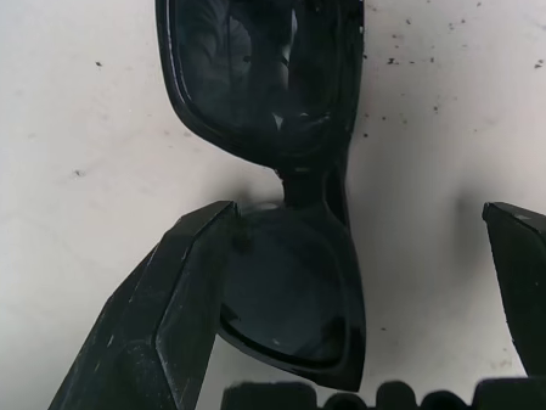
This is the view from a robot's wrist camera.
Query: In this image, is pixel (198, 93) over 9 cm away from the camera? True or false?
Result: True.
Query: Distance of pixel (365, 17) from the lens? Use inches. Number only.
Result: 4.8
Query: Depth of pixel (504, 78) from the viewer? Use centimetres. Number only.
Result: 13.0
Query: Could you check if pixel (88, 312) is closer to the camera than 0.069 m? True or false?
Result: False.
